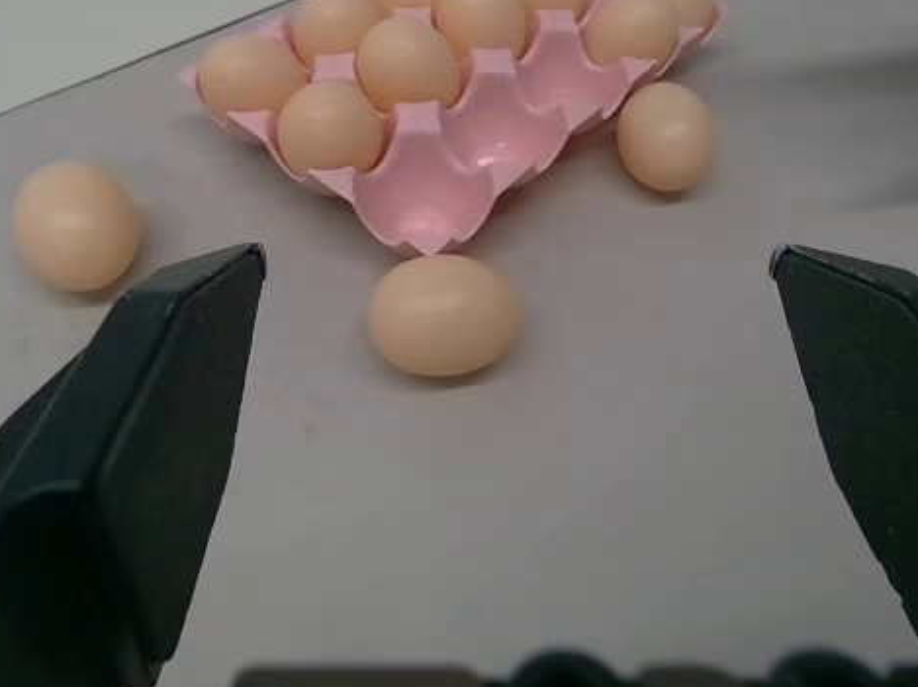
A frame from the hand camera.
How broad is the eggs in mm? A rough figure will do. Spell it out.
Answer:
Forty-nine millimetres.
